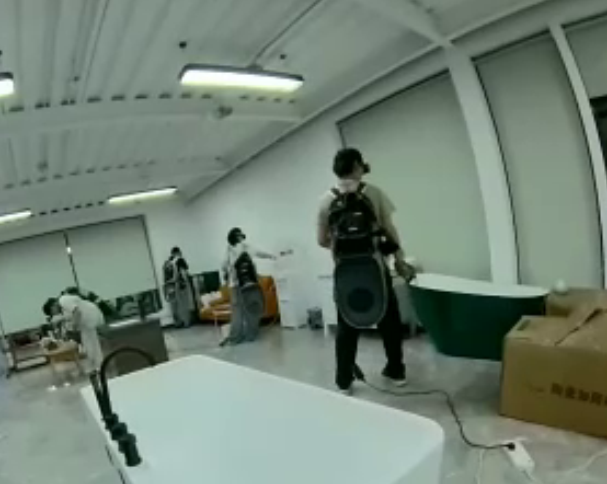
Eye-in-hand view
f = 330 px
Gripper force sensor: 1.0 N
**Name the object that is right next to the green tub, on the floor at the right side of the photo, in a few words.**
a cardboard box

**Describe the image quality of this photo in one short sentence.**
The image is somewhat blurry and low in resolution, with a greenish tint.

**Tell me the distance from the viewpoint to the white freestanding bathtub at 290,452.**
2.4 feet

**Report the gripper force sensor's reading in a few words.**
1.0 N

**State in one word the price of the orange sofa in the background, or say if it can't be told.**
Unknown

